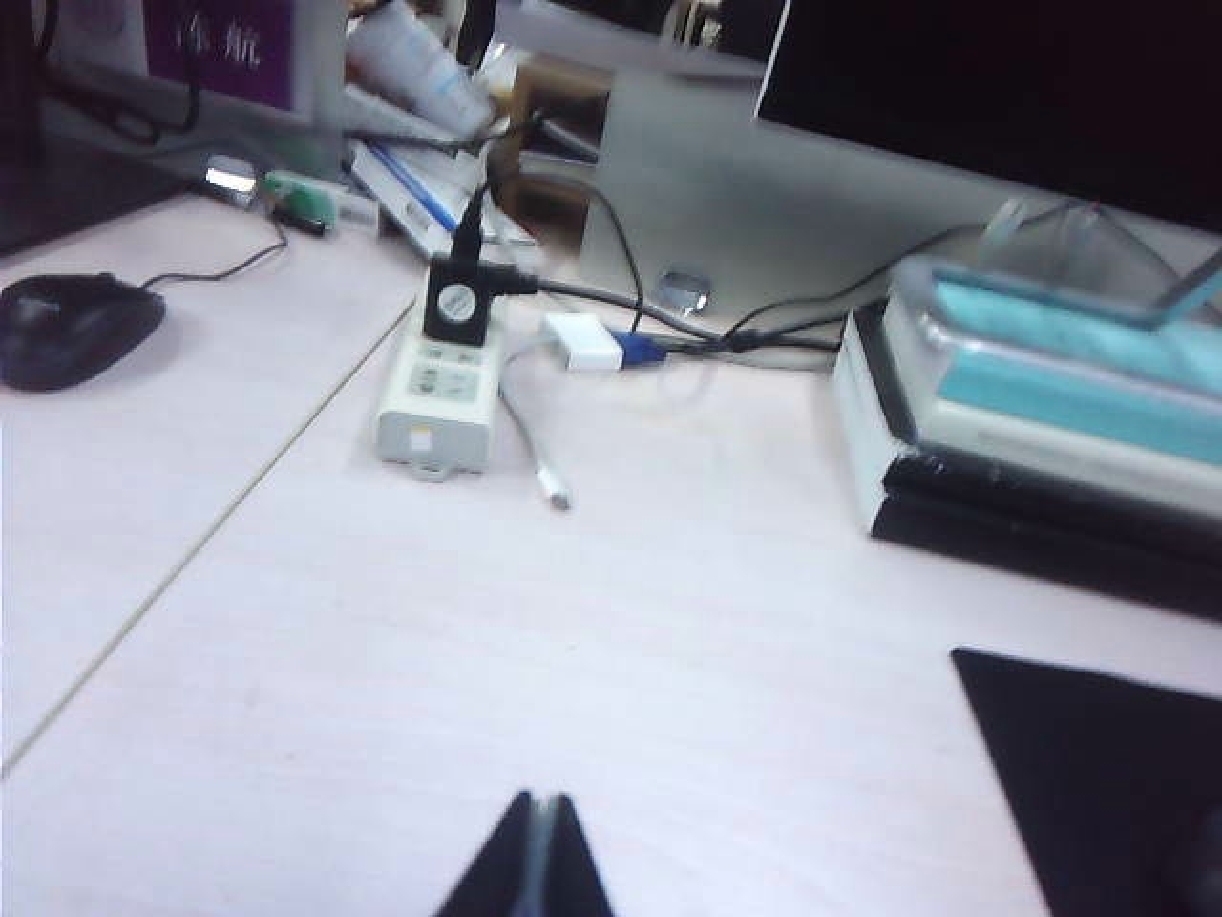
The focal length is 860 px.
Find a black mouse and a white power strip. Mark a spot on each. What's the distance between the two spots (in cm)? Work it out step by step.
Black mouse: pixel (65, 323), depth ~ 43.8 cm
White power strip: pixel (440, 400), depth ~ 44.0 cm
Difference across the image ~ 19.1 cm
Depth difference = 44.0 - 43.8 = 0.2 cm
Total distance = sqrt(difference across the image**2 + depth difference**2) = sqrt(19.1**2 + 0.2**2) = 19.1 cm
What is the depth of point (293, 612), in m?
0.348
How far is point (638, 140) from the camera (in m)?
0.653
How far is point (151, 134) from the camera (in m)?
0.667
